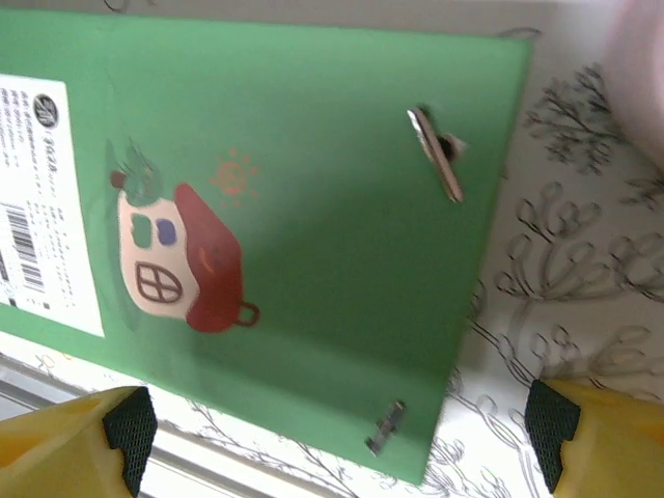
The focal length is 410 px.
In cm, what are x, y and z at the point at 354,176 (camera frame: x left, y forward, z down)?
(-0.3, 7.0, -1.2)

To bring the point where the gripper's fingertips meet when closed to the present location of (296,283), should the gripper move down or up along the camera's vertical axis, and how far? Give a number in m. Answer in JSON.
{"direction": "up", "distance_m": 0.029}

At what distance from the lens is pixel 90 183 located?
3.54 inches

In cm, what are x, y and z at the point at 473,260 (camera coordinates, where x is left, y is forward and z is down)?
(-2.3, 6.8, 0.2)

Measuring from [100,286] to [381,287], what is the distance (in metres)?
0.072

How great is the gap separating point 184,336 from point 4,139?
6.3 cm

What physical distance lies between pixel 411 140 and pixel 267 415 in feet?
0.239

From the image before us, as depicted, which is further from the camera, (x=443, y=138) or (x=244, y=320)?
(x=244, y=320)

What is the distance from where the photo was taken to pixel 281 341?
8.7 centimetres

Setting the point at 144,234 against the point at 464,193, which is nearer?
the point at 464,193

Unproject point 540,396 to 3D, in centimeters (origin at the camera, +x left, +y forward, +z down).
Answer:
(-4.5, 8.9, 3.3)

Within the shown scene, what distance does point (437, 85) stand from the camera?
0.201 ft

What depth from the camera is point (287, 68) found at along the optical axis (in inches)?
2.67

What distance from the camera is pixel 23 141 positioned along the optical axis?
0.093 m

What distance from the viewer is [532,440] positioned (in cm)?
9.3

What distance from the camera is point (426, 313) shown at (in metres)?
0.075

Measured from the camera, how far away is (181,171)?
3.19 inches

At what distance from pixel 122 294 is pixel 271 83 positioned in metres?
0.064

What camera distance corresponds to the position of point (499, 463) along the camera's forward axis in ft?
0.340

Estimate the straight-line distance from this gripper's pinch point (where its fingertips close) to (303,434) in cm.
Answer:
1.3

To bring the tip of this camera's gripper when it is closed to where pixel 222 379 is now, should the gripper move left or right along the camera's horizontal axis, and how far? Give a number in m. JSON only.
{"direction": "left", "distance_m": 0.029}

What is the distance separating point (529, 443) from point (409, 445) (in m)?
0.035

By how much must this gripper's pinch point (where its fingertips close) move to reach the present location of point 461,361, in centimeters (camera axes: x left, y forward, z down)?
(-2.9, 0.3, -0.9)
